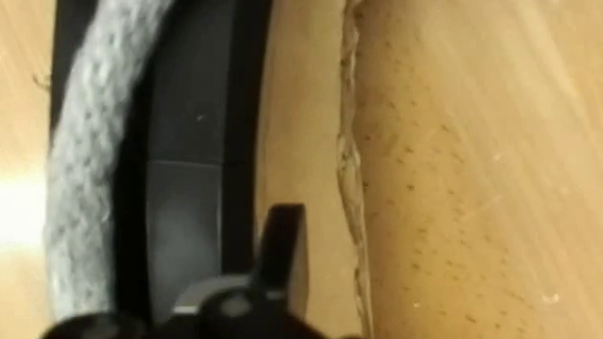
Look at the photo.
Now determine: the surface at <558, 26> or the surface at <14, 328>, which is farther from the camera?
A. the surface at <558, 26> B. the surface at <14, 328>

B. the surface at <14, 328>

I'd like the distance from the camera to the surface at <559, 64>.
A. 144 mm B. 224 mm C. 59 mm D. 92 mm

B. 224 mm

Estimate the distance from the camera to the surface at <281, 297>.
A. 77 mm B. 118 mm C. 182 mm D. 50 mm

B. 118 mm

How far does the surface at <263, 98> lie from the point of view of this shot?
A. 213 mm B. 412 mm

A. 213 mm

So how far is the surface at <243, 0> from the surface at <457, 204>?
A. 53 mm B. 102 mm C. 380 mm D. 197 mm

B. 102 mm

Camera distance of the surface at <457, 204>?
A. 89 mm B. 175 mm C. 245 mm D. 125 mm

C. 245 mm

